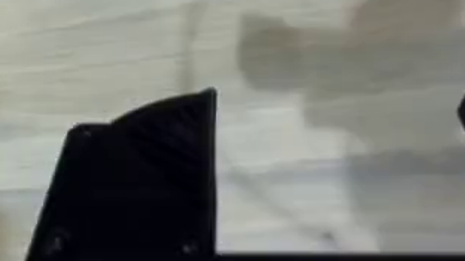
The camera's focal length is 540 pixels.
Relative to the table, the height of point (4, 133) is 0.0 centimeters.
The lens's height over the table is 41.9 centimeters.
